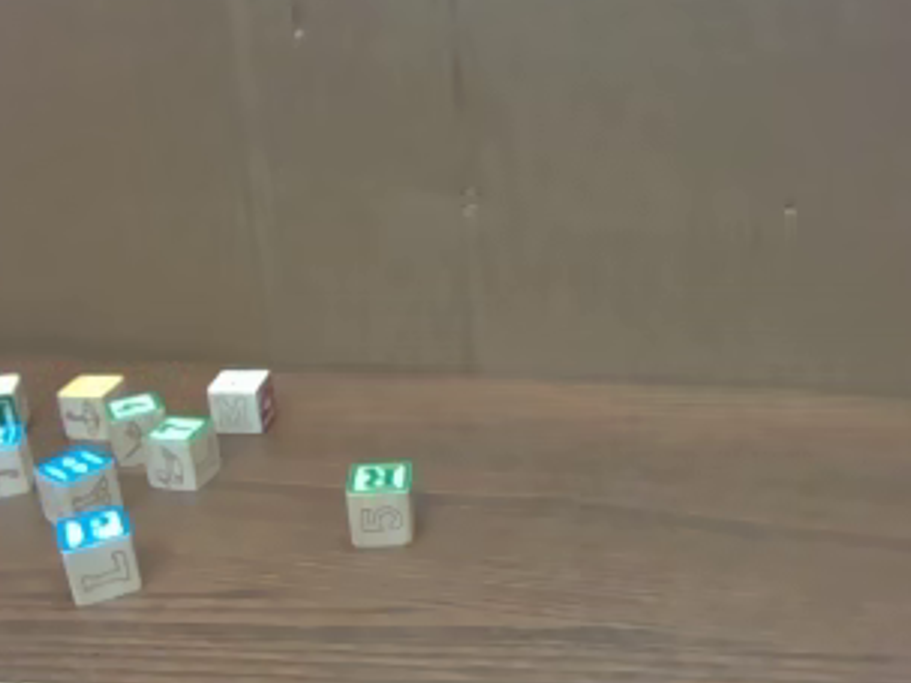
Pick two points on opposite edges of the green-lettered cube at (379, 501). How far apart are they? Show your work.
Real size ≈ 3.9 cm
Endpoints: (377, 466), (382, 547)
Apparent size = √((382 − 377)² + (547 − 466)²) = 81 px
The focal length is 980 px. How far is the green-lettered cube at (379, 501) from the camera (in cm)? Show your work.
Depth = focal length × real size ÷ apparent size = 980 × 3.9 ÷ 81 = 47.2 cm
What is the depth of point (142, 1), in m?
0.60
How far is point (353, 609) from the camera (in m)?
0.43
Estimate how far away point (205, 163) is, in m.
0.64
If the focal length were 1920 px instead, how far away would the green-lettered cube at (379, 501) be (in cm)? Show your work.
Depth = focal length × real size ÷ apparent size = 1920 × 3.9 ÷ 81 = 92.4 cm
